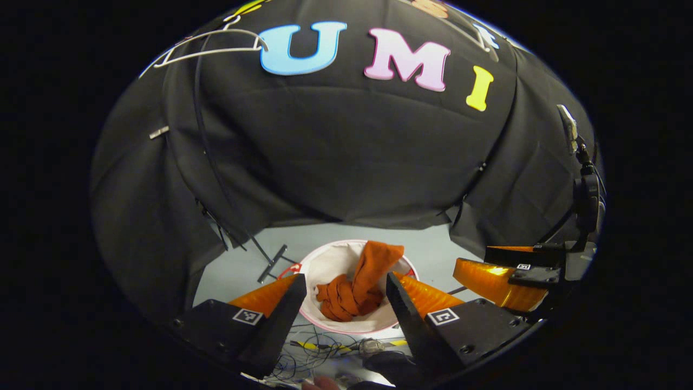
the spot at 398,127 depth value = 589mm
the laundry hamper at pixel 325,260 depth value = 517mm
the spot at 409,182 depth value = 807mm
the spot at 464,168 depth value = 772mm
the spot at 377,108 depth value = 528mm
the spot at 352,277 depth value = 607mm
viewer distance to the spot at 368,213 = 950mm
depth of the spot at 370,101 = 507mm
